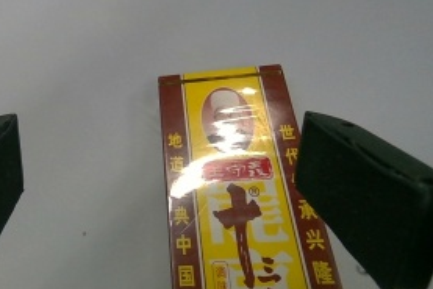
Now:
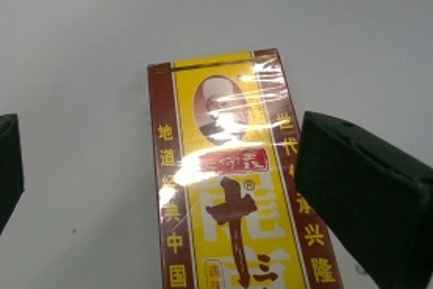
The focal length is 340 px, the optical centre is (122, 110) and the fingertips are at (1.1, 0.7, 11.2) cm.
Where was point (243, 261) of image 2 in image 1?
[248, 263]
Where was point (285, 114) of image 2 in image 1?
[288, 126]
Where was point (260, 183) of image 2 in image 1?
[264, 190]
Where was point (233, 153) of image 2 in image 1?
[239, 162]
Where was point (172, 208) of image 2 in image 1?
[181, 212]
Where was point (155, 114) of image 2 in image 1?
[165, 123]
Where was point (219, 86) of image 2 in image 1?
[226, 98]
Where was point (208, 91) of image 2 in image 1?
[215, 102]
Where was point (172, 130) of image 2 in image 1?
[182, 138]
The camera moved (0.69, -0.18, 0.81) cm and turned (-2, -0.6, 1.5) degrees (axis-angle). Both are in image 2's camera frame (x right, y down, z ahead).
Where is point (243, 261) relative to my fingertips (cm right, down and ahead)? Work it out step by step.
In image 1: (248, 263)
Lens distortion: small
Without the rotation = (248, 263) rotated by (2, 0.6, -1.5) degrees = (254, 246)
Disparity in y = 246 - 261 = -15 px
Pixels from centre = 246 - 110 = 136 px
Depth = (focal length · move down - pixels from centre · move ahead) / disparity = (340 · (-0.18) - 136 · 0.81) / (-15) = (-61.2 - 110.16) / (-15) = -171.36 / (-15) = 11.4 cm
Right of the camera = (x - centre x) · depth / focal length = (243 - 122) · 11.4 / 340 = 4.1 cm
Down from the camera = (y - centre y) · depth / focal length = (261 - 110) · 11.4 / 340 = 5.1 cm
From the fingertips = (right, down, depth) - fingertips = (4.1, 5.1, 11.4) - (1.1, 0.7, 11.2) = (3.0, 4.4, 0.2) cm
If I closed now, would that point be between the fingertips? no
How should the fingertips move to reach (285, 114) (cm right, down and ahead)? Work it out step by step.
In image 1: (288, 126)
Lens distortion: small
Without the rotation = (288, 126) rotated by (2, 0.6, -1.5) degrees = (293, 110)
Disparity in x = 293 - 285 = 8 px, too small to triangulate
Depth by eye ≈ 13.5 cm
Right of the camera = (x - centre x) · depth / focal length = (285 - 122) · 13.5 / 340 = 6.5 cm
Down from the camera = (y - centre y) · depth / focal length = (114 - 110) · 13.5 / 340 = 0.2 cm
From the fingertips = (right, down, depth) - fingertips = (6.5, 0.2, 13.5) - (1.1, 0.7, 11.2) = (5.4, -0.5, 2.3) cm
If I closed now, would that point be between the fingertips? no
